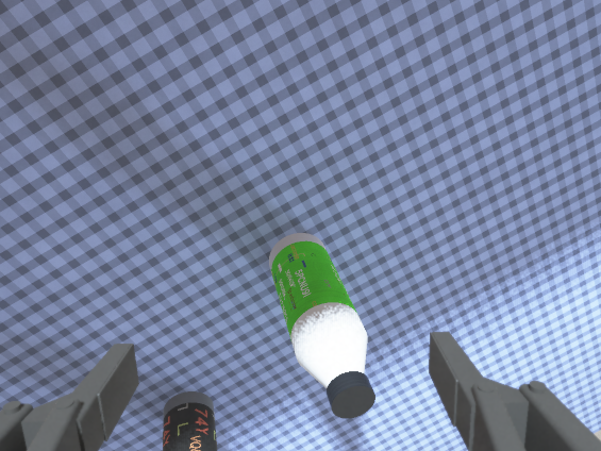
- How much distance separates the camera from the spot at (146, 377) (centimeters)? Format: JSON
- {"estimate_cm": 50.2}
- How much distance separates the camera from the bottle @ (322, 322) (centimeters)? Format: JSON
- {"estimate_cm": 35.3}
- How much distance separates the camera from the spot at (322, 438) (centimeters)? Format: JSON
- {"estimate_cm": 61.0}
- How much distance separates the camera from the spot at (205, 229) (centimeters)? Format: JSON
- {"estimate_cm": 43.5}
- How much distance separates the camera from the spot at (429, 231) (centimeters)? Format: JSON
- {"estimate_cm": 48.9}
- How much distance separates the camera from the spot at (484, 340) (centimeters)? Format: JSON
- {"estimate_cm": 58.6}
